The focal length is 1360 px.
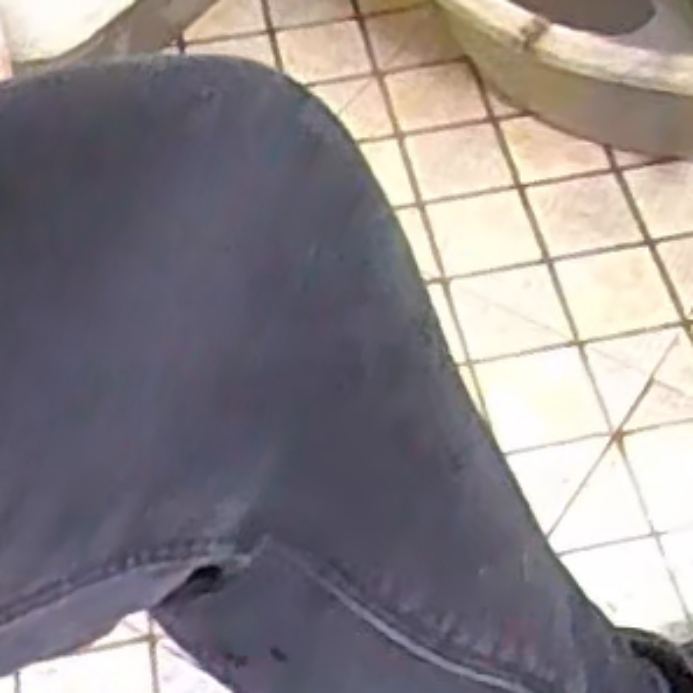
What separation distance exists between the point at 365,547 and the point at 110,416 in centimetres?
9.0

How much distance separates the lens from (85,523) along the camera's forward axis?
0.300 metres

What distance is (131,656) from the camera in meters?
0.722

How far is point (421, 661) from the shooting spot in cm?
38.8

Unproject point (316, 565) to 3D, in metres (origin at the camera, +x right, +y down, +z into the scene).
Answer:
(-0.007, 0.054, 0.343)

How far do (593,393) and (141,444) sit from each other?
22.02 inches

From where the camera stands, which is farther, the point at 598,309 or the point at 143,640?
the point at 598,309

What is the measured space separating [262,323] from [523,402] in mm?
540

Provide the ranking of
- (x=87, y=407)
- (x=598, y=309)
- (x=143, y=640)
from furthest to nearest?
(x=598, y=309)
(x=143, y=640)
(x=87, y=407)

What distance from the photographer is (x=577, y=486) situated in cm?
79.0

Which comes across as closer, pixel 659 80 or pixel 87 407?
pixel 87 407

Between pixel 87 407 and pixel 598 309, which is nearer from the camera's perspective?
pixel 87 407

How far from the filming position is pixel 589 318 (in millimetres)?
845

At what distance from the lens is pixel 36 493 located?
29.2cm

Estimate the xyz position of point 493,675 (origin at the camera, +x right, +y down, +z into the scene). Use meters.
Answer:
(0.045, 0.100, 0.417)

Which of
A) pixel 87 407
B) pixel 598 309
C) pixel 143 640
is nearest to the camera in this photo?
pixel 87 407

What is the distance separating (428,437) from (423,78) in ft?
2.233

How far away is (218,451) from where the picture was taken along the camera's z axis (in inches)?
11.87

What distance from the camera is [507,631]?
16.45 inches

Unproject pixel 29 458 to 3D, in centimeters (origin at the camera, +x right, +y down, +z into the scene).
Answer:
(-6.6, 2.3, 28.8)

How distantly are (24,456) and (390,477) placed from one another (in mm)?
97

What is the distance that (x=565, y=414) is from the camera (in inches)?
31.88

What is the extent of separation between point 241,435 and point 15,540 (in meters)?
0.053
